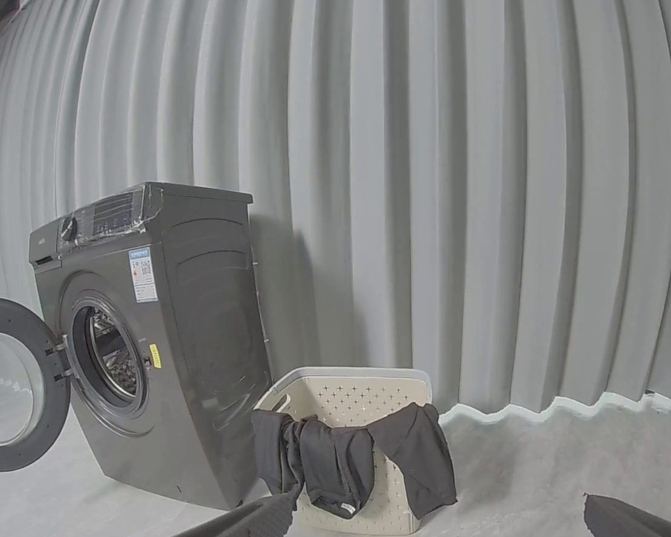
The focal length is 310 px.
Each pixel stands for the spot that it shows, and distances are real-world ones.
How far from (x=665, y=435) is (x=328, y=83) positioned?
1773mm

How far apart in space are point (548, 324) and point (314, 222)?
0.88 m

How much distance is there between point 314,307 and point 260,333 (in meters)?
0.21

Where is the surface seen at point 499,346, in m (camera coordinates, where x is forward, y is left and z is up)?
(0.963, -0.565, -0.260)

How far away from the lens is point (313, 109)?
1.05 metres

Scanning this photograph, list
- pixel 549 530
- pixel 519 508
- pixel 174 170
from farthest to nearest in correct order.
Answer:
pixel 174 170, pixel 519 508, pixel 549 530

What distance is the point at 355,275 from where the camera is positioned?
1162 mm

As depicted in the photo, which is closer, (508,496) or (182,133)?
(508,496)

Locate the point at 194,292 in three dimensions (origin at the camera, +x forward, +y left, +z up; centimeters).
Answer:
(76.4, 34.0, -4.6)

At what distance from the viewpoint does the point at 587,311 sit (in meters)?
0.89

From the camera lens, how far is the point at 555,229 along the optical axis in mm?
875

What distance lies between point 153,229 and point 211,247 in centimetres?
19.4

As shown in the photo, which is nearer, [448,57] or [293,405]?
[293,405]

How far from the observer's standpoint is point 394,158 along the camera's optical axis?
3.330 ft

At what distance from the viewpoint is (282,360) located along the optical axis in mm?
1185

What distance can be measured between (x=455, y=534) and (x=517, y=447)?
16.71 inches

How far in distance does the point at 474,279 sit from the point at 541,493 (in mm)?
724

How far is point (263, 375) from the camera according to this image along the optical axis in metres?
1.01

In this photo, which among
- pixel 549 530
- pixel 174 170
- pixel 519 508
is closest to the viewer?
pixel 549 530

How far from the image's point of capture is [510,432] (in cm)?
88.8

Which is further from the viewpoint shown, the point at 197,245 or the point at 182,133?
the point at 182,133

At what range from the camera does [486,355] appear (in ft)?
3.23

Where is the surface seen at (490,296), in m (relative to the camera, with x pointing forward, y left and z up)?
(0.963, -0.514, -0.080)
